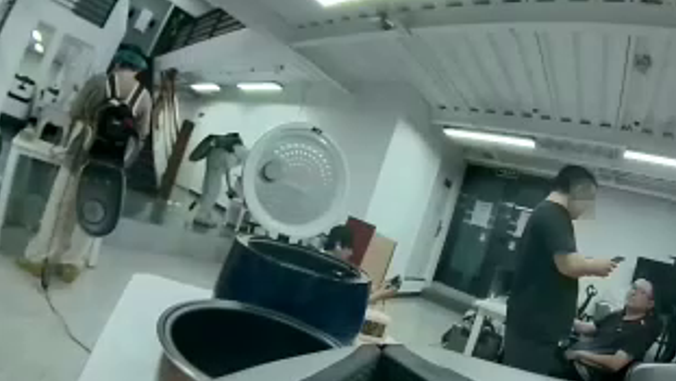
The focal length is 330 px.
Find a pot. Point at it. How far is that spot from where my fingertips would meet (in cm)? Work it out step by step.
Where the fingertips would meet: pixel (400, 334), depth: about 11.0 cm
Pot: pixel (292, 279), depth: about 48.2 cm
Forward = object depth - fingertip depth = 48.2 - 11.0 = 37.2 cm
Right of the fingertips: about -13.9 cm
Down from the fingertips: about 9.4 cm
Total distance = sqrt(forward^2 + right^2 + down^2) = sqrt(37.2^2 + (-13.9)^2 + 9.4^2) = 40.8 cm
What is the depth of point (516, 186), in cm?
490.6
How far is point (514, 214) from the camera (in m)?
4.81
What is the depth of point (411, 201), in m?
4.56
